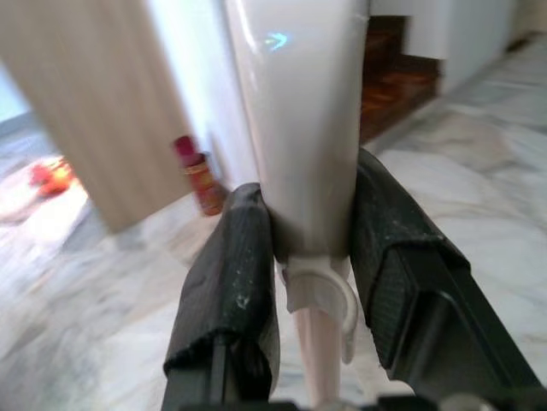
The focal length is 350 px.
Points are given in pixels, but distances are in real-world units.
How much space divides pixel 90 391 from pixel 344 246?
3.660ft

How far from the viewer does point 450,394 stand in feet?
0.304

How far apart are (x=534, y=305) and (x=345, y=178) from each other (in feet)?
3.500

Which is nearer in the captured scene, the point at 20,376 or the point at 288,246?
the point at 288,246

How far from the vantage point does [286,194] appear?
72 mm

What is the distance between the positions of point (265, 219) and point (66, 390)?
3.808 feet

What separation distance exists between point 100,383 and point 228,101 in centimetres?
86.0

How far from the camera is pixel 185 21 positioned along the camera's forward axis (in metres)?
0.964

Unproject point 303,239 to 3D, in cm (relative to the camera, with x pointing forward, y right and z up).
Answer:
(7.6, 0.6, -0.8)

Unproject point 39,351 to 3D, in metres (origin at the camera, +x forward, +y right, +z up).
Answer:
(1.055, -0.713, -0.453)

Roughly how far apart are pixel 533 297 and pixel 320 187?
1.082m

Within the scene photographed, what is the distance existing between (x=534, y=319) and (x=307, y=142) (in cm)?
105.7

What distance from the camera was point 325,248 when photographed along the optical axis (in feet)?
0.254

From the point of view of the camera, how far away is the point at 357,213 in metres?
0.074

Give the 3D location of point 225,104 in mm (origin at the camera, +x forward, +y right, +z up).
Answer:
(1036, -146, 293)

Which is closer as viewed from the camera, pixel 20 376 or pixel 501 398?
pixel 501 398

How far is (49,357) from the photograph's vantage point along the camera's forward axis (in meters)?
1.033

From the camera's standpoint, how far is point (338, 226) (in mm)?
75

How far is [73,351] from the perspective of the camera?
103.1 cm

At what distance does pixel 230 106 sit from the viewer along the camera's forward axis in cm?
102.0
